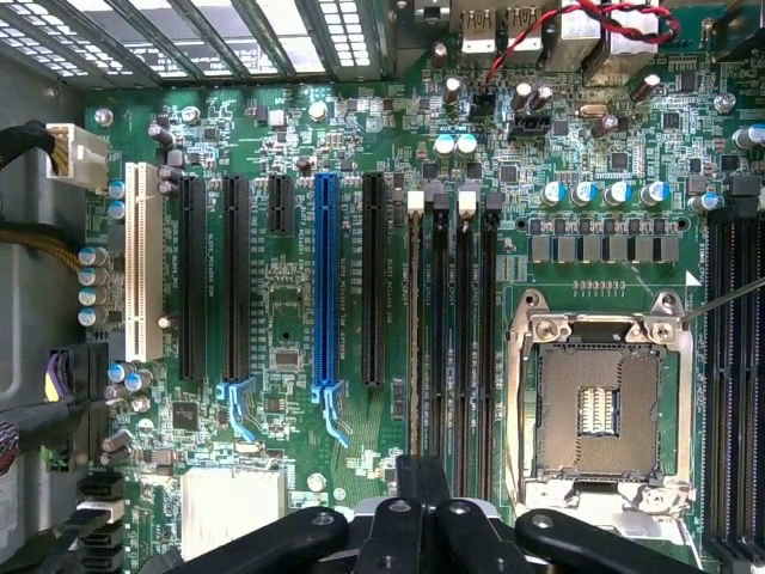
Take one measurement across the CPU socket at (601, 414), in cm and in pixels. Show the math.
Actual size ≈ 7.7 cm
Edges: (505, 412), (691, 417)
Apparent size = √((691 − 505)² + (417 − 412)²) = 186 px
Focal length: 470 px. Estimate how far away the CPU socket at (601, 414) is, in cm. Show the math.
Distance from the camera = focal length × actual size ÷ apparent size = 470 × 7.7 ÷ 186 = 19.5 cm
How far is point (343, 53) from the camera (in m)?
0.183
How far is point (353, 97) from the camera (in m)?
0.207
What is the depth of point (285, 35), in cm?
17.3
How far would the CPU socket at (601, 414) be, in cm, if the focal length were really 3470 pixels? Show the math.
Distance from the camera = focal length × actual size ÷ apparent size = 3470 × 7.7 ÷ 186 = 143.7 cm
